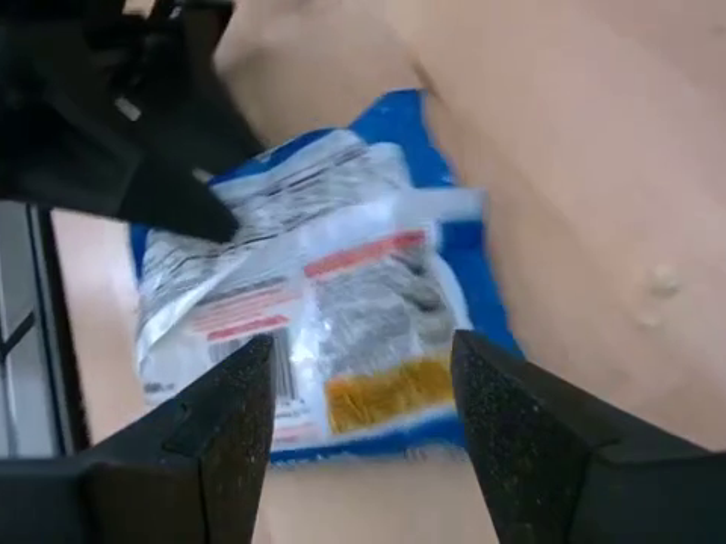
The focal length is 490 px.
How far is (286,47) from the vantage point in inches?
8.91

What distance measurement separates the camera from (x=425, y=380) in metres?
0.136

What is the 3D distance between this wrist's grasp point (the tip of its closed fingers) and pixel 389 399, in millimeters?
33

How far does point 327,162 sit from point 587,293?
0.087 meters

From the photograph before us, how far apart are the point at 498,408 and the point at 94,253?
0.838 ft

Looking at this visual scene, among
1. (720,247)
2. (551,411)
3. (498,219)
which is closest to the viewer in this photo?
(551,411)

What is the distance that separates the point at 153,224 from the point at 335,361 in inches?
2.93

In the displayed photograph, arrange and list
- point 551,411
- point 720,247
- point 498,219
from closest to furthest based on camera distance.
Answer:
point 551,411, point 720,247, point 498,219

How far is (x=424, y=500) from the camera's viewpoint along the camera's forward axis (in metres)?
0.152

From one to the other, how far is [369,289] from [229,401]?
77 millimetres

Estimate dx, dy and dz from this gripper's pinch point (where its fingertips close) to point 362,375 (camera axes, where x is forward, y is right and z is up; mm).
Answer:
(30, -1, -11)

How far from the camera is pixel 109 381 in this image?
9.50 inches

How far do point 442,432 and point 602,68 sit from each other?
11.7cm

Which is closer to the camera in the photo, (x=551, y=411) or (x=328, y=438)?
(x=551, y=411)

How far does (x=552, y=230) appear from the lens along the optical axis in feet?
0.488

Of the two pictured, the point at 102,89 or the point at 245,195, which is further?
the point at 245,195

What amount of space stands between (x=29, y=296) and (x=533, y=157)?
0.292 metres

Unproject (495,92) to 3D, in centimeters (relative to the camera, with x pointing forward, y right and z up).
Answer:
(16.7, 4.4, 6.0)

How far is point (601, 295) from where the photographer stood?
139 millimetres

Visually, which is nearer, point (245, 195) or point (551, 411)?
point (551, 411)

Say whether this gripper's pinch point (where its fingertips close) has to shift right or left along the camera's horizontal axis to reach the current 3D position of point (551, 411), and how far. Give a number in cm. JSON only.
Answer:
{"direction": "right", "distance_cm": 2.5}

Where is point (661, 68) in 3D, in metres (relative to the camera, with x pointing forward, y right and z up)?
(0.143, 0.083, 0.057)

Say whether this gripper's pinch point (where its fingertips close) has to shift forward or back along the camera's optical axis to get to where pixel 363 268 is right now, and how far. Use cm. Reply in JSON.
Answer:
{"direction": "forward", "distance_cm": 3.4}

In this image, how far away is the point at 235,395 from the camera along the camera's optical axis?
0.072m

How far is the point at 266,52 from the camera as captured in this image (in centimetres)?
23.4

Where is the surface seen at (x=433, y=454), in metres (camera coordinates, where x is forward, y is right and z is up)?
(0.153, 0.021, -0.056)

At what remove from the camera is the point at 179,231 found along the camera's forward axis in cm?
15.9
